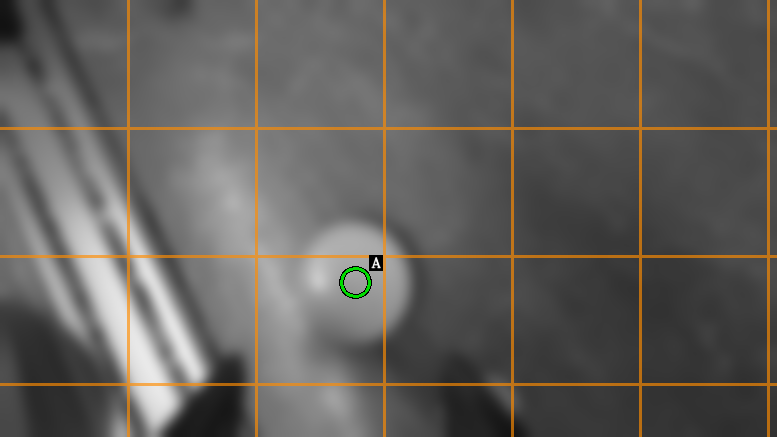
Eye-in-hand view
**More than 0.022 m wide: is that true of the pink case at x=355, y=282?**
Yes

